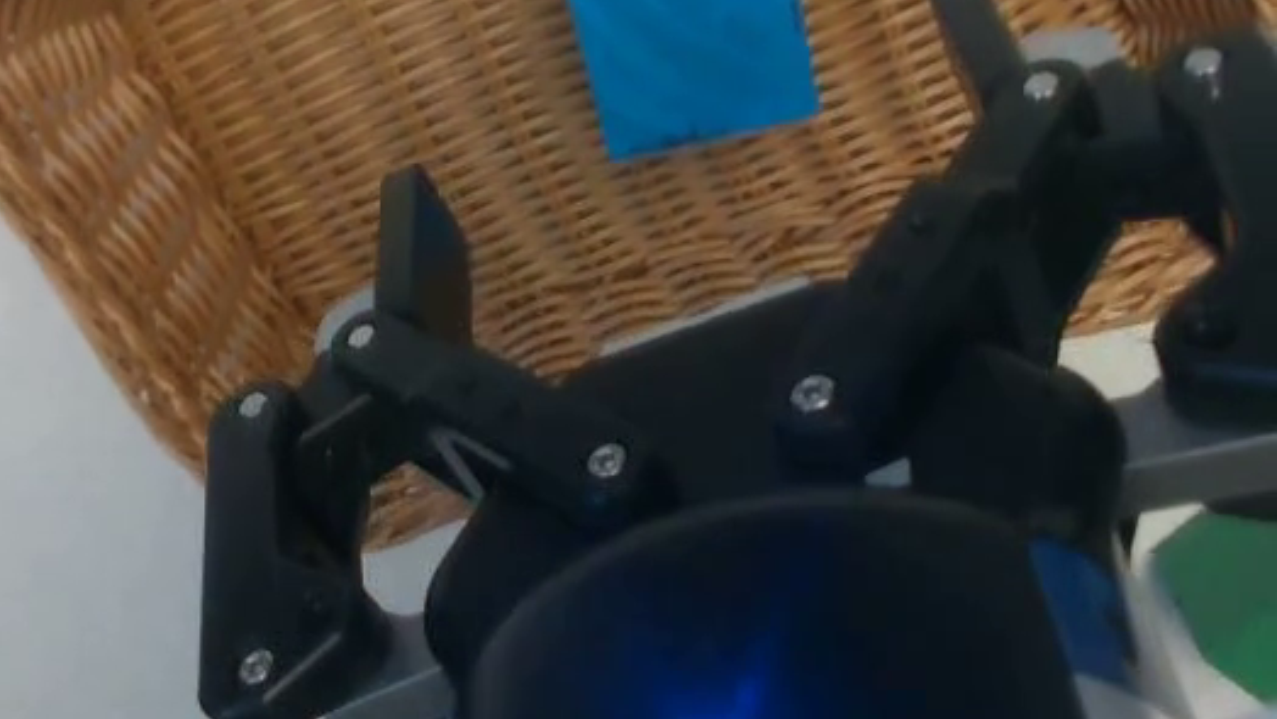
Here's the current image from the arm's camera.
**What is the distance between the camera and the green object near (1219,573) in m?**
0.443 metres

